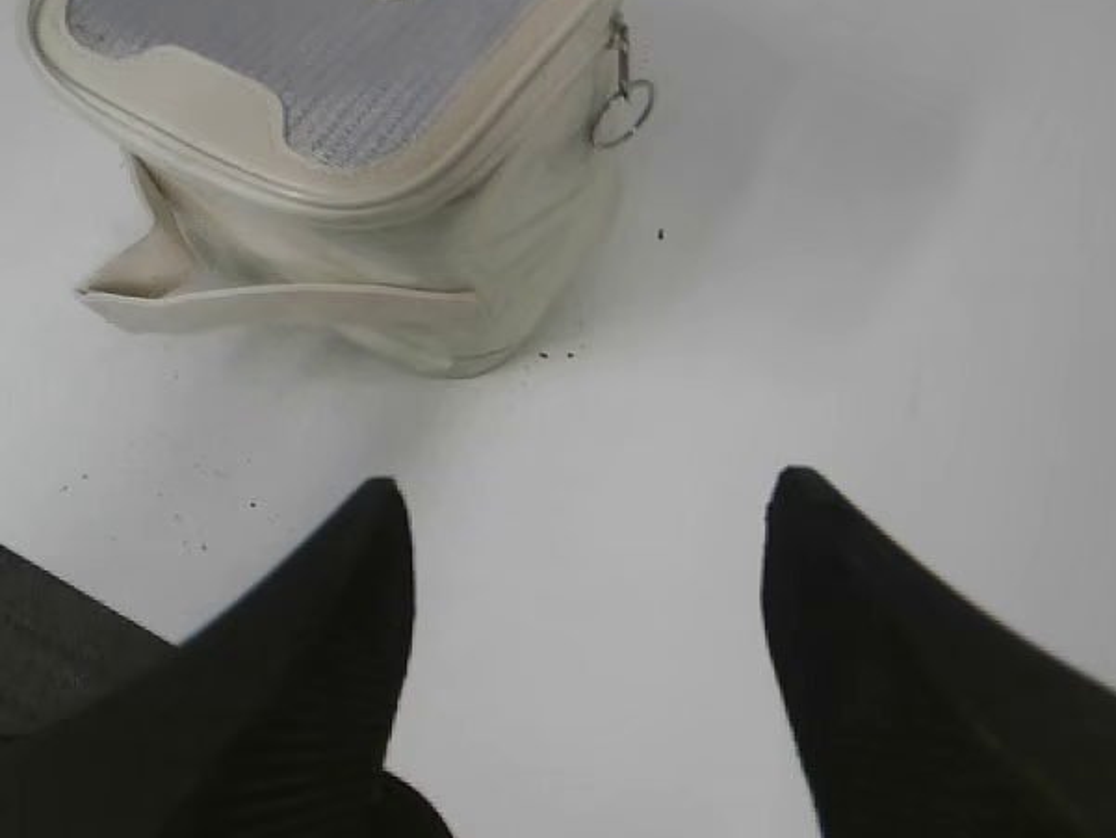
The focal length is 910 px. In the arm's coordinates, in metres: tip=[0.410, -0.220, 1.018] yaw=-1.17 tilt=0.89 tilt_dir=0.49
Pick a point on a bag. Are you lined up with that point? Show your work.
Bag: at (368, 132)
Where the gripper would land if lowered straight down: (653, 707)
Gap right in the image ≈ -0.069 m
Gap up in the image ≈ 0.142 m
Image right, in the arm's axes = (cos(yaw), sin(yaw)) = (cos(-1.17), sin(-1.17)) = (0.390, -0.921)
Image up, in the arm's axes = (-sin(yaw), cos(yaw)) = (0.921, 0.390)
Move = gap right × image right + gap up × image up = -0.069 × (0.390, -0.921) + 0.142 × (0.921, 0.390) = (0.104, 0.119) m
Goal = tip + move = (0.410, -0.220) + (0.104, 0.119) = (0.514, -0.101) m
Distance to move = √(0.104² + 0.119²) = 0.158 m
Lined up (within 0.02 m)? 0.158 ≥ 0.02, so no
